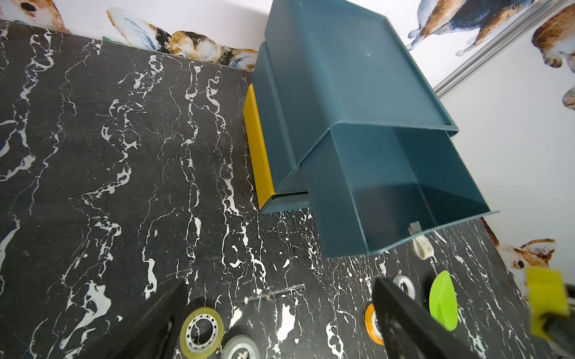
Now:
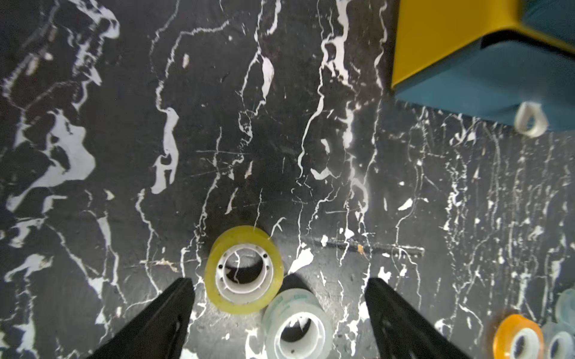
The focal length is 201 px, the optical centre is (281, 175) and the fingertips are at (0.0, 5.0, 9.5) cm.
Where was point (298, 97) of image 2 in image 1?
[215, 230]
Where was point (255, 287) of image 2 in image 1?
[209, 340]
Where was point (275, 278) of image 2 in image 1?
[219, 330]
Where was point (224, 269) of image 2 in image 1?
[190, 337]
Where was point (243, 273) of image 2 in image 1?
[202, 337]
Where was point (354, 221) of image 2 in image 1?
[260, 283]
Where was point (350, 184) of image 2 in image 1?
[253, 263]
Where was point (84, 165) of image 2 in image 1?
[104, 306]
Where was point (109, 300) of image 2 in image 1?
out of view
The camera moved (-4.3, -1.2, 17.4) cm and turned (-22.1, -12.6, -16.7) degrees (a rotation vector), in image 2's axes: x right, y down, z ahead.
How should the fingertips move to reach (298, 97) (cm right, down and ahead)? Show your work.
In image 1: (215, 230)
Lens distortion: small, but non-square pixels can throw off triangulation
Estimated depth ~ 14.7 cm
Right of the camera ~ 1.2 cm
Down from the camera ~ -5.3 cm
Offset = (right, down, depth) - fingertips = (1.2, -5.3, 14.7) - (0.0, 5.0, 9.5) = (1.2, -10.3, 5.2) cm
Would the fingertips close on that exact spot? no
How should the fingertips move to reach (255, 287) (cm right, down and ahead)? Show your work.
In image 1: (209, 340)
Lens distortion: small, but non-square pixels can throw off triangulation
Estimated depth ~ 13.2 cm
Right of the camera ~ -1.7 cm
Down from the camera ~ 6.9 cm
Offset = (right, down, depth) - fingertips = (-1.7, 6.9, 13.2) - (0.0, 5.0, 9.5) = (-1.7, 1.9, 3.7) cm
Would the fingertips close on that exact spot? no
